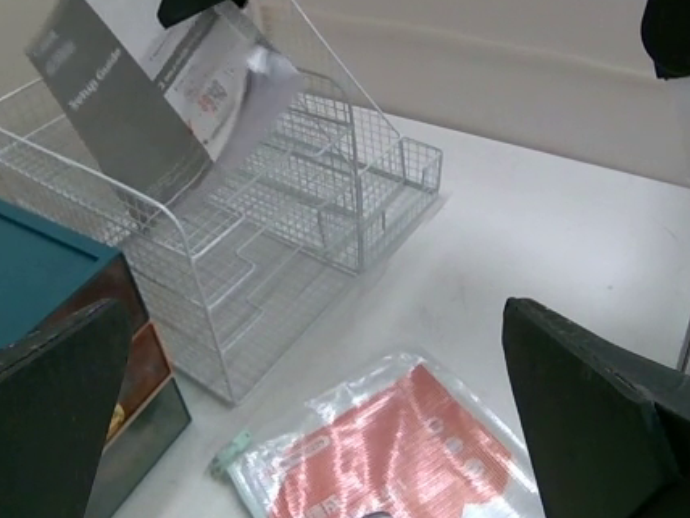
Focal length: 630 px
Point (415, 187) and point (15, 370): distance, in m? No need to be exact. around 0.78m
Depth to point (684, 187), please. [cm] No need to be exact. around 83cm
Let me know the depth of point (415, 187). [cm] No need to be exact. around 86cm
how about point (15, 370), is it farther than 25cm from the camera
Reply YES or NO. NO
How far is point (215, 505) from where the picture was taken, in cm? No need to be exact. around 56cm
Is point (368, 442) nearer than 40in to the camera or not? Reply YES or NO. YES
